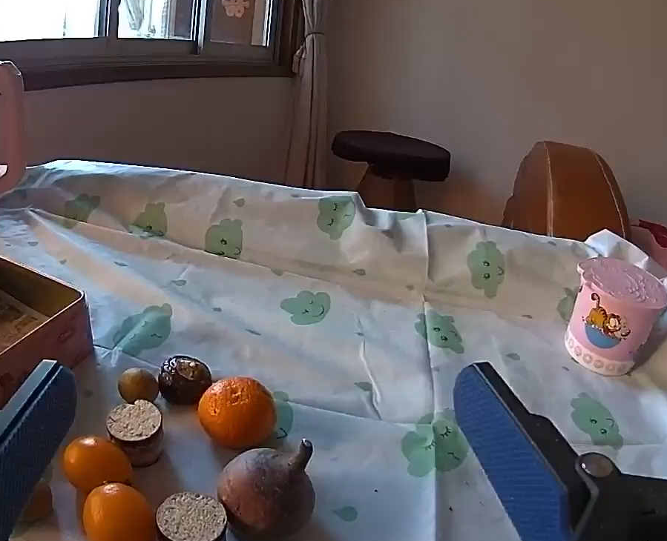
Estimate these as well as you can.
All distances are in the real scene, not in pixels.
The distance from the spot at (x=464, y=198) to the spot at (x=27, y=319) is 97 inches.
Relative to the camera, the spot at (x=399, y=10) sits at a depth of 89 inches.
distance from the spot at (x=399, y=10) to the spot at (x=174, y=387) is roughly 100 inches
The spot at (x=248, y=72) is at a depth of 79 inches.
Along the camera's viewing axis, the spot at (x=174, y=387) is 11 inches out.
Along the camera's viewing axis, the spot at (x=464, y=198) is 99 inches out.
